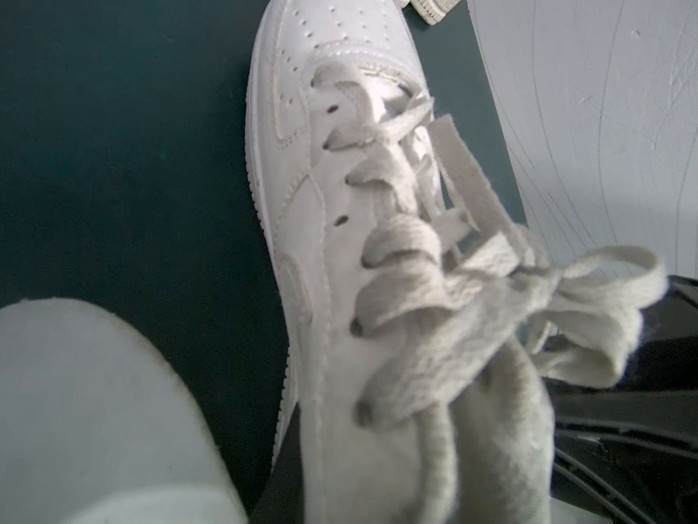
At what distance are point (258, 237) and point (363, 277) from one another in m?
0.089

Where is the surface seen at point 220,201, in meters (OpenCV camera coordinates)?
(-0.060, -0.027, 0.131)

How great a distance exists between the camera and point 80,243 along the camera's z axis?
0.094 meters

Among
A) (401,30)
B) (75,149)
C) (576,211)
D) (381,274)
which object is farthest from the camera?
(576,211)

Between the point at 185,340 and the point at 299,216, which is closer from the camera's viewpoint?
the point at 299,216

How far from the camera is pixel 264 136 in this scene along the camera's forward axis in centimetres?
11.2

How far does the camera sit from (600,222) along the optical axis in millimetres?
465

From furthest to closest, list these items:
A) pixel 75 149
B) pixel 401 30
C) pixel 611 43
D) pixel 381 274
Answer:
pixel 611 43 → pixel 401 30 → pixel 75 149 → pixel 381 274

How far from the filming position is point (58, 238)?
90mm

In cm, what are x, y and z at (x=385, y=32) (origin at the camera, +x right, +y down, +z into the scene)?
(1.4, -8.6, 11.7)

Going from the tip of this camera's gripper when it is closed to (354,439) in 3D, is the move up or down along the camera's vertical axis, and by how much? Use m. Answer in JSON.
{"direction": "up", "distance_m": 0.017}

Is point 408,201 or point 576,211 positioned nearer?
point 408,201

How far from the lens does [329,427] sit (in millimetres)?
60

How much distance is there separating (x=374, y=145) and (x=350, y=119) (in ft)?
0.044

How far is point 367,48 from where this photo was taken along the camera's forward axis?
0.109 meters

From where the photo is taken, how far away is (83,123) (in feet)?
0.318

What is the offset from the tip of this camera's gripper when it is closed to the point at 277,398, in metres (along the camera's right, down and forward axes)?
(-0.028, 0.014, 0.047)

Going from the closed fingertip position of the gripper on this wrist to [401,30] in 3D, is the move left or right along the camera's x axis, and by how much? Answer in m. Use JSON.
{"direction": "right", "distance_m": 0.030}

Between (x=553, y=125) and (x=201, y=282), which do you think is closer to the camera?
(x=201, y=282)

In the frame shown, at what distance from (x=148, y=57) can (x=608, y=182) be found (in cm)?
55.5

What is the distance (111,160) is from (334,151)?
0.086 metres

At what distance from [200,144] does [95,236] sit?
2.21 inches

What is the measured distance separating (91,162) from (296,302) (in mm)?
91

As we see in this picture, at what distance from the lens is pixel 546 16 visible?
40.9 centimetres

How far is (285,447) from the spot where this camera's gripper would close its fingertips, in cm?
2.5

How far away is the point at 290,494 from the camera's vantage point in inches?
2.39

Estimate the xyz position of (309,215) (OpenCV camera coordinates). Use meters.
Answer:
(-0.012, -0.013, 0.087)
